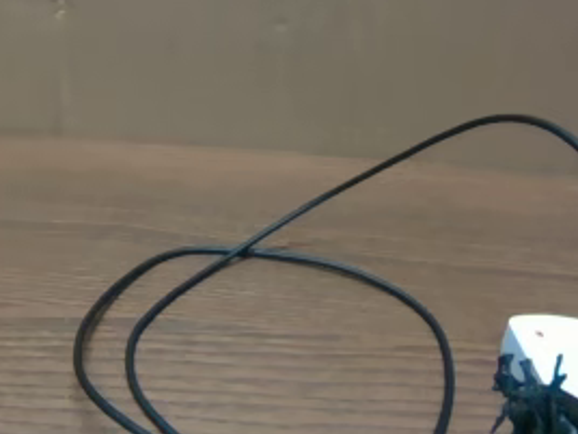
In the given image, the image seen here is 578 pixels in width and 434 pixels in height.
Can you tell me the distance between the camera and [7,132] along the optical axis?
621mm

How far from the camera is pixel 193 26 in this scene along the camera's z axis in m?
0.581

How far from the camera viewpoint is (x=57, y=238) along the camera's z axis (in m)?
0.473

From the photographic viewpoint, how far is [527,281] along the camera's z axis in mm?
484

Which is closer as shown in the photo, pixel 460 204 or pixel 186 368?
pixel 186 368

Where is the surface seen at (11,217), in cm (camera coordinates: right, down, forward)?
(-20.3, 0.1, 49.0)

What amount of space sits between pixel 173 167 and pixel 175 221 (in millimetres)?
92

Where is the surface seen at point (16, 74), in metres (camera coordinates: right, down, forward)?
(-0.246, -0.128, 0.597)

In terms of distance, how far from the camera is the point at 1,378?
351 mm

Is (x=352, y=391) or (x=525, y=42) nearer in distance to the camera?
(x=352, y=391)

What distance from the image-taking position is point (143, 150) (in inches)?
24.06

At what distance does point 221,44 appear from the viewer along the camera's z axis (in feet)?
1.932

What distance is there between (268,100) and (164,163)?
106 millimetres

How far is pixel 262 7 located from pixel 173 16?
0.246 ft

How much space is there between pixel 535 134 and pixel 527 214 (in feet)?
0.320

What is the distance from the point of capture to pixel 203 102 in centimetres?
61.3

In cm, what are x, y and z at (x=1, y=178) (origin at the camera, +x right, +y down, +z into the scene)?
(-23.4, -3.1, 54.2)

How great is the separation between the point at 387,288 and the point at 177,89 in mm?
267

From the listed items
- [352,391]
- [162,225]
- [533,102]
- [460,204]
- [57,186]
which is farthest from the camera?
[533,102]

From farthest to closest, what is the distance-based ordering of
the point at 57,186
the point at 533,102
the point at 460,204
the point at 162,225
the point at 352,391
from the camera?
1. the point at 533,102
2. the point at 460,204
3. the point at 57,186
4. the point at 162,225
5. the point at 352,391

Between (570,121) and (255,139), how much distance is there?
0.265 m

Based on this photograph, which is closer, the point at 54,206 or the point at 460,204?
the point at 54,206

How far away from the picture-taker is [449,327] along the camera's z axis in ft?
1.421
